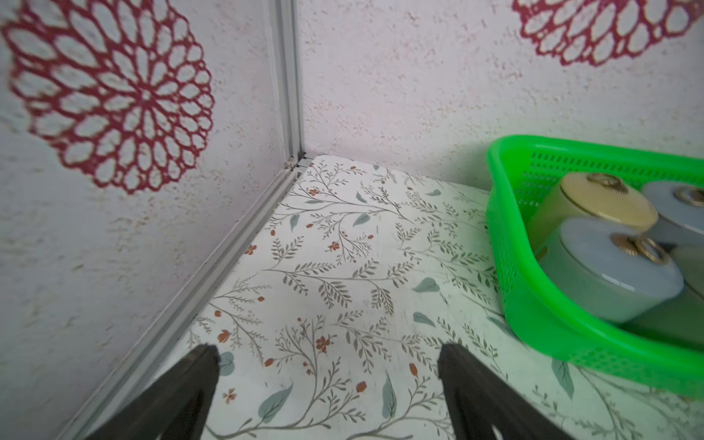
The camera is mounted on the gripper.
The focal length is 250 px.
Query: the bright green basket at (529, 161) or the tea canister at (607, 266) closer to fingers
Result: The tea canister
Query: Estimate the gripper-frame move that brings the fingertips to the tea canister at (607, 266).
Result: Right: 0.208 m; down: 0.028 m; forward: 0.089 m
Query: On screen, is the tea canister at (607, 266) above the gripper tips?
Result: Yes
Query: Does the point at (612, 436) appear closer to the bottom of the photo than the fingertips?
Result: Yes
